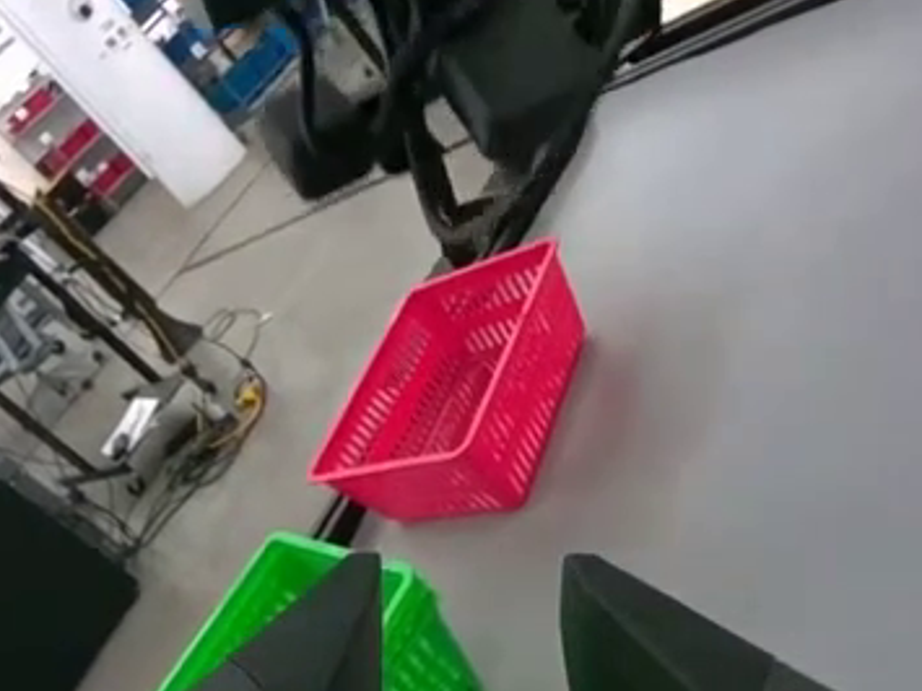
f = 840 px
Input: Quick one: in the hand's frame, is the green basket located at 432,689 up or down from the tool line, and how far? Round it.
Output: 15 cm down
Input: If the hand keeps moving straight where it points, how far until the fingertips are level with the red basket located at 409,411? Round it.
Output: Approximately 41 cm
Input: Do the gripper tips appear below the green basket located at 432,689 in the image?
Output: No
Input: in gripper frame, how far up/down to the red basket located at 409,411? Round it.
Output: 11 cm down
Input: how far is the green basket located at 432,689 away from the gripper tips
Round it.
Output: Approximately 23 cm
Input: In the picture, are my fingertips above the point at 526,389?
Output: No
